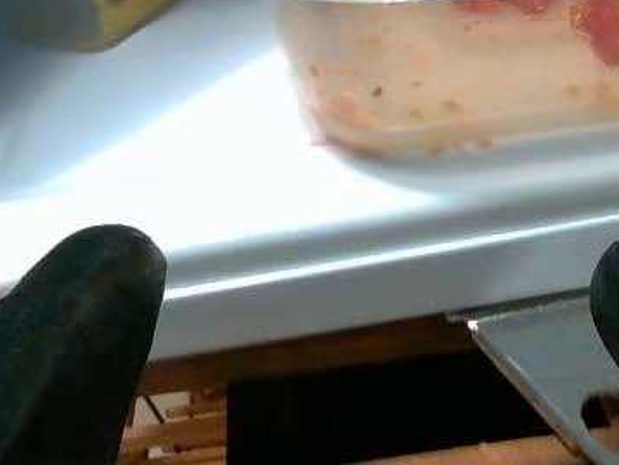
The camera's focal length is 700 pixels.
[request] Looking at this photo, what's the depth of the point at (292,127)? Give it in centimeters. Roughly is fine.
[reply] 19 cm
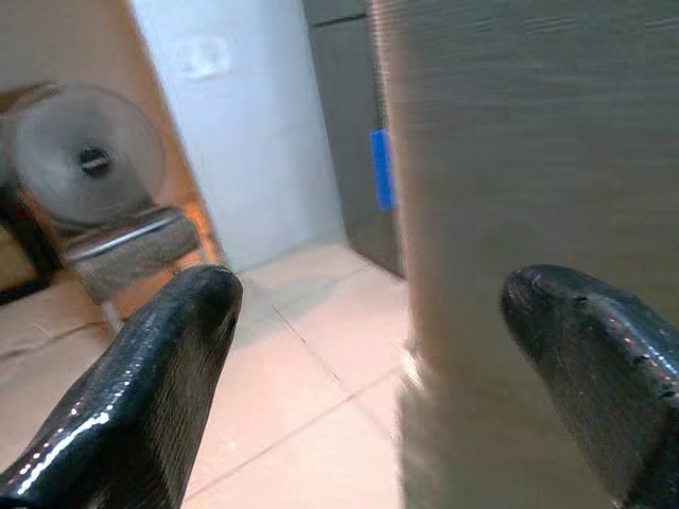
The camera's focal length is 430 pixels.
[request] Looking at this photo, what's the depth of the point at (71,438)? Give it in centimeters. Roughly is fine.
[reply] 5 cm
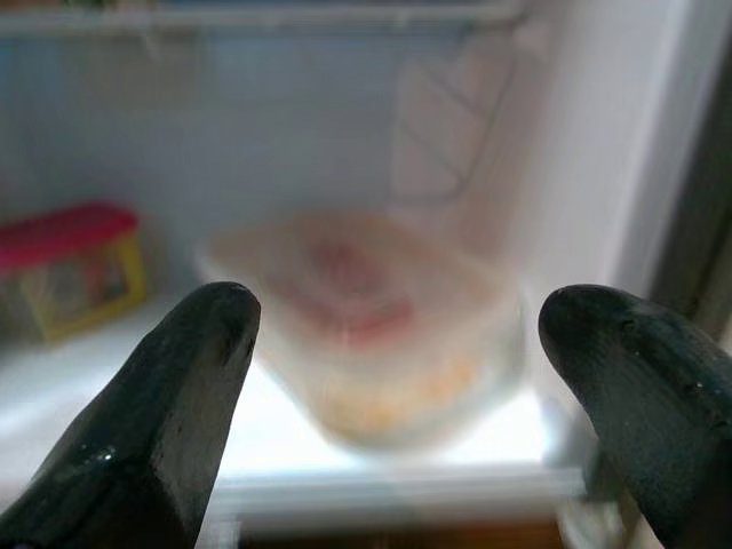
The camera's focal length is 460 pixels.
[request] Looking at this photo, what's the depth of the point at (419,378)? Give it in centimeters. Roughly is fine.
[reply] 25 cm
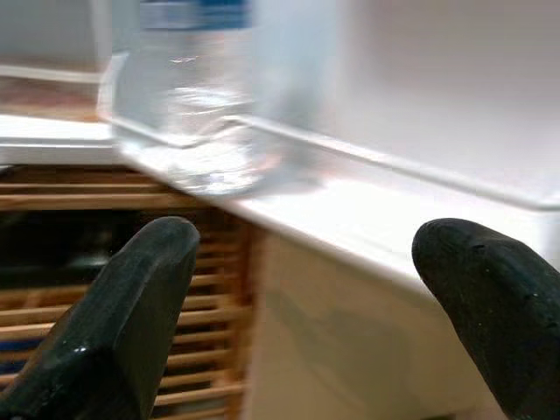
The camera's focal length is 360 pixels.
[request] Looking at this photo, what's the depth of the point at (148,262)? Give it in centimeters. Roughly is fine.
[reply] 7 cm
